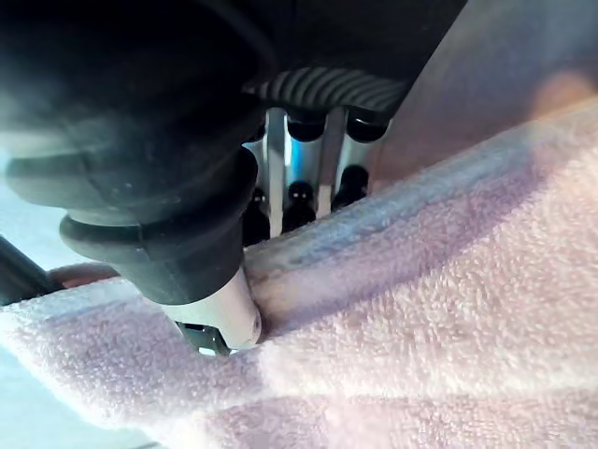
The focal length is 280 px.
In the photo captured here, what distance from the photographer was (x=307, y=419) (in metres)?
0.12

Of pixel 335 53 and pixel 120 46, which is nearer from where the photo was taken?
pixel 120 46

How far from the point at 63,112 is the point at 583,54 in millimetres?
179

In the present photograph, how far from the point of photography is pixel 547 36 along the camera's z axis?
110mm

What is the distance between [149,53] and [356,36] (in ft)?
0.14

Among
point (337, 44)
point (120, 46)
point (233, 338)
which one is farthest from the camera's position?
point (233, 338)

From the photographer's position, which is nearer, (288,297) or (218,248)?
(218,248)

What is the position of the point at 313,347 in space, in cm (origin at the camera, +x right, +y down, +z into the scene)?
(0.8, 3.9, 9.7)

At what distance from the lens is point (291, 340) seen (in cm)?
9.6

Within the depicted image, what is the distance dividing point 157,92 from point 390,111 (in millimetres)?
72

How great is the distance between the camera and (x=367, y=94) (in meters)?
0.08

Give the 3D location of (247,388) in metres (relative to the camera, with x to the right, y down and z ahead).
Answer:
(-0.017, 0.061, 0.113)

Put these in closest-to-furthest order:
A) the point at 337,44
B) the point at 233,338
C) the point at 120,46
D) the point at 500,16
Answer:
the point at 120,46 < the point at 337,44 < the point at 233,338 < the point at 500,16

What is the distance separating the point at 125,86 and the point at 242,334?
0.07 metres

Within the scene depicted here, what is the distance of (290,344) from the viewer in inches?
3.81

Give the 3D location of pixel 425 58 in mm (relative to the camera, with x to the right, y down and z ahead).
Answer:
(38, -49, 79)

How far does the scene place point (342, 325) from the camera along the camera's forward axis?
96 mm

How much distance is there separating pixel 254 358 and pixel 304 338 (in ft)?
0.06

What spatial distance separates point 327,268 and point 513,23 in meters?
0.12

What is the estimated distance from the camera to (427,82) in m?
0.12

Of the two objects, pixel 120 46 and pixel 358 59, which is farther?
pixel 358 59

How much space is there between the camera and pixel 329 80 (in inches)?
2.89

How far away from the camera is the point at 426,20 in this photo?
0.07 metres
